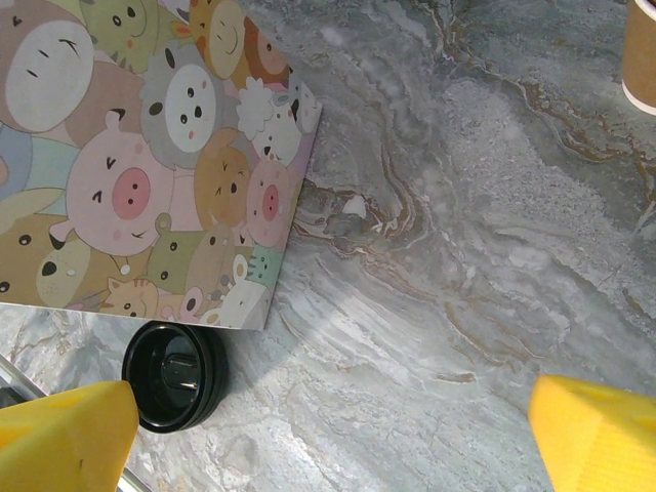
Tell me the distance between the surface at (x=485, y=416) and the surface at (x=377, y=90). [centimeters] approx. 26.6 cm
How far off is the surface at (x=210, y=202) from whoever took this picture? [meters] approx. 0.253 m
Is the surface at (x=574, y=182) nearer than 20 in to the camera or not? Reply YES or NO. YES
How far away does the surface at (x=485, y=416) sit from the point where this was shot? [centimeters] approx. 25.2 cm
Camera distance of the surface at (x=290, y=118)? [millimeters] approx. 321 mm
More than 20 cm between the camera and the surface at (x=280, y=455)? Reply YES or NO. YES
